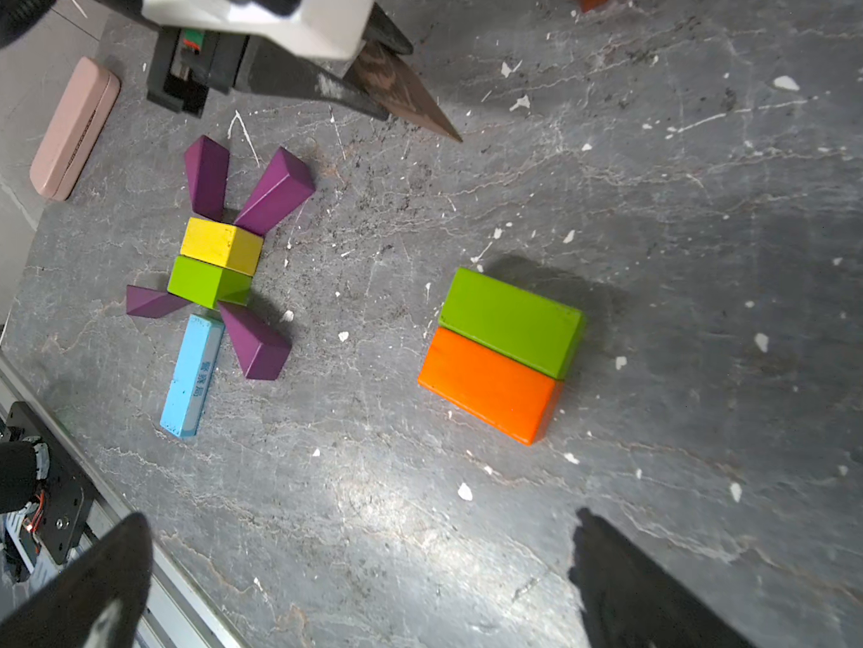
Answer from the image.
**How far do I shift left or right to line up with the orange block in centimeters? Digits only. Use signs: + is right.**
5.5

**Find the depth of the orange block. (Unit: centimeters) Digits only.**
20.1

